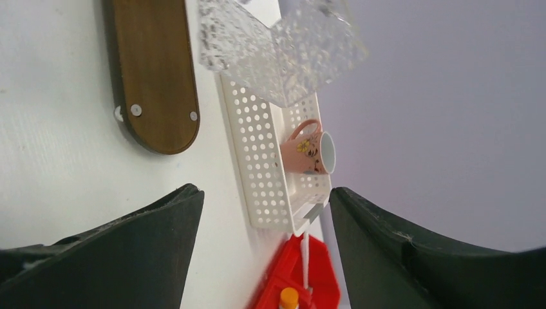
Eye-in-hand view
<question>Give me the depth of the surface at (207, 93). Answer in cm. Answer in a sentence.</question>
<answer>The depth of the surface at (207, 93) is 40.8cm.</answer>
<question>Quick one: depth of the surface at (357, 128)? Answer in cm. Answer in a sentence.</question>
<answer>In this image, the depth of the surface at (357, 128) is roughly 66.2cm.</answer>
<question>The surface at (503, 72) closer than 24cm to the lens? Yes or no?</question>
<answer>no</answer>
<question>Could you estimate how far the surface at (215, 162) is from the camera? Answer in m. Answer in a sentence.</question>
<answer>The surface at (215, 162) appears at a camera distance of 0.408m.</answer>
